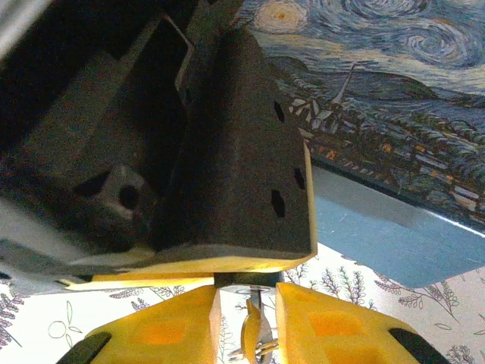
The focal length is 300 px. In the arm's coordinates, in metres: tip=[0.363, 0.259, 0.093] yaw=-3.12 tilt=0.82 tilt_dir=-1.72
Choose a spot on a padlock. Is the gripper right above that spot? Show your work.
Padlock: pixel (241, 280)
Spot straight below the gripper: (248, 294)
Gap right in the image ≈ -0.004 m
Gap up in the image ≈ 0.003 m
Image right, in the arm's axes = (cos(yaw), sin(yaw)) = (cos(-3.12), sin(-3.12)) = (-1.000, -0.022)
Image up, in the arm's axes = (-sin(yaw), cos(yaw)) = (0.022, -1.000)
Move = gap right · image right + gap up · image up = -0.004 · (-1.000, -0.022) + 0.003 · (0.022, -1.000) = (0.004, -0.003) m
New position = tip + move = (0.363, 0.259) + (0.004, -0.003) = (0.367, 0.256) m
Length of the move = √(0.004² + (-0.003)²) = 0.005 m
Lined up (within 0.02 m)? 0.005 < 0.02, so yes
